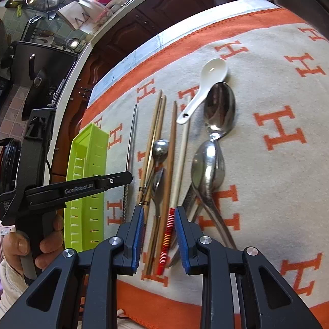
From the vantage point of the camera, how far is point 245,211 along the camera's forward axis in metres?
0.131

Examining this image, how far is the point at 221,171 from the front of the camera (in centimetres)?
14.8

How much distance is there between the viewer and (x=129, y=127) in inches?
10.88

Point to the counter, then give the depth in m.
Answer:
[122, 62], 0.410 m

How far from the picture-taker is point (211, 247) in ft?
0.222

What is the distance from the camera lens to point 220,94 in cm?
14.9

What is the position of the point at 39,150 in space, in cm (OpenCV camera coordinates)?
(-12.3, -1.7, 11.7)

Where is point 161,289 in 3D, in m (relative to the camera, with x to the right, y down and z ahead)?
(-0.002, 0.164, 0.157)

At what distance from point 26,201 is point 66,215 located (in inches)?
9.53

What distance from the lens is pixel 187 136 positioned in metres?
0.193

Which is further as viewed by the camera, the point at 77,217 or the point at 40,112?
the point at 77,217

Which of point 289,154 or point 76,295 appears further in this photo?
point 289,154

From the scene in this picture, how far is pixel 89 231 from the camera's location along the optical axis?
0.764 ft

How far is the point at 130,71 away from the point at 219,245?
41.0 cm

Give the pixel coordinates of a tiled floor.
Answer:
(17, 101)

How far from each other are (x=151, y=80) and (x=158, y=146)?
15.3cm

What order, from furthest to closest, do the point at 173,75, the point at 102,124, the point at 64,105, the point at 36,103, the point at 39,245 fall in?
the point at 36,103 > the point at 64,105 > the point at 102,124 > the point at 173,75 > the point at 39,245

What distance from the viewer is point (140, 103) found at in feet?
0.903

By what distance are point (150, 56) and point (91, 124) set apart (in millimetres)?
210
